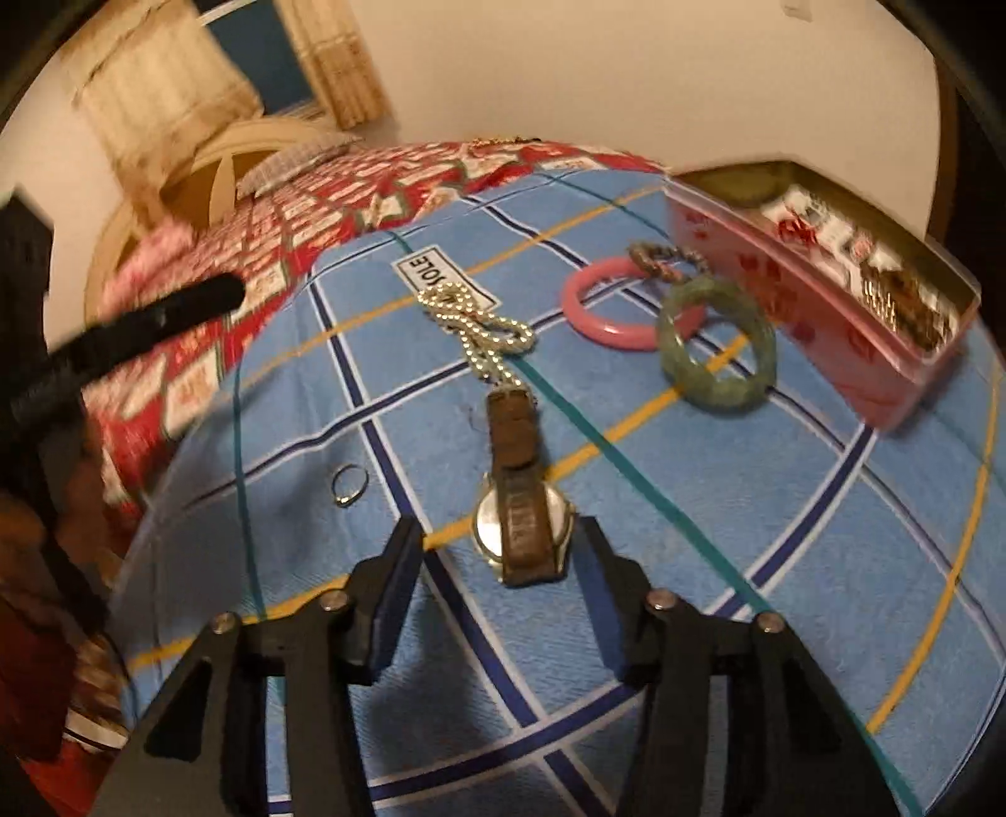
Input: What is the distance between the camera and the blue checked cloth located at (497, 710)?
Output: about 0.091 m
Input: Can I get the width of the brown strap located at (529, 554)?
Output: about 0.015 m
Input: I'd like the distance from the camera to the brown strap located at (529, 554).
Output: about 0.108 m
